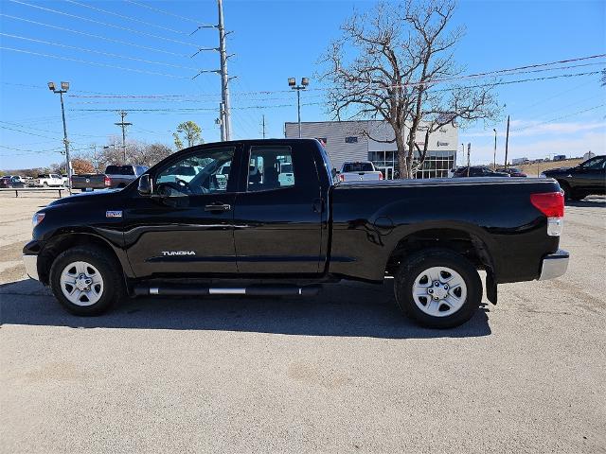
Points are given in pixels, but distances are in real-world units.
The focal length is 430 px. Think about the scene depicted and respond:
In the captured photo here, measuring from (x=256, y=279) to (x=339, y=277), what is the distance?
901 mm

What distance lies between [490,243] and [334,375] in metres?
1.99

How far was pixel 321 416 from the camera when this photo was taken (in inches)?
112

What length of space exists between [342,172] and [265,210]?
17.6 metres

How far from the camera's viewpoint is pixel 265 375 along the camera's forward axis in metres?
3.42

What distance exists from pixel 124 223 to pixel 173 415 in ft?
7.95

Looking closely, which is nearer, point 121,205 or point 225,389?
point 225,389

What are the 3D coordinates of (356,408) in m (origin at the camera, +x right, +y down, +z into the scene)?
(0.37, 1.24, 2.95)

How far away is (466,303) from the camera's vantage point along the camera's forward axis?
4.19 meters

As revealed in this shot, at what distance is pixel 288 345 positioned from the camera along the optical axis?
3955mm

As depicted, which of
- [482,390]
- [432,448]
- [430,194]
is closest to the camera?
[432,448]

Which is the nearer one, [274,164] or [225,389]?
[225,389]

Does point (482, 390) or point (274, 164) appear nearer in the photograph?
point (482, 390)

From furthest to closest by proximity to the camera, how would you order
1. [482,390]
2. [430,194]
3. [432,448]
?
[430,194]
[482,390]
[432,448]

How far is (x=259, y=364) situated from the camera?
3.59m

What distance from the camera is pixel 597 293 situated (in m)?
5.36

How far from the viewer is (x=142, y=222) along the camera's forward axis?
461cm

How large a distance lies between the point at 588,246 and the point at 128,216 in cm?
846

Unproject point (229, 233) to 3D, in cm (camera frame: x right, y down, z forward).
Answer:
(-76, 6, 447)

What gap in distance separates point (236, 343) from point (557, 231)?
10.5 ft

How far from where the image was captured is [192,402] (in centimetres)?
304

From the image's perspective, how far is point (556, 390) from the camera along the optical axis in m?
3.12

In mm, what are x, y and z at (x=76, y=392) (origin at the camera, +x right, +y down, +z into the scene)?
(-1681, 1231, 3193)
